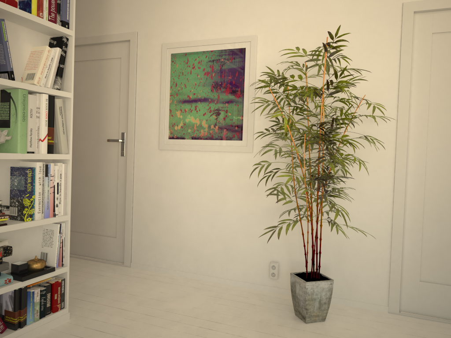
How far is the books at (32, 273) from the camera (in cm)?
212.9
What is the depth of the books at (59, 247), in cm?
228.8
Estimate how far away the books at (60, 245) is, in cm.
231.6
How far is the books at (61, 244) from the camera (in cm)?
231.8
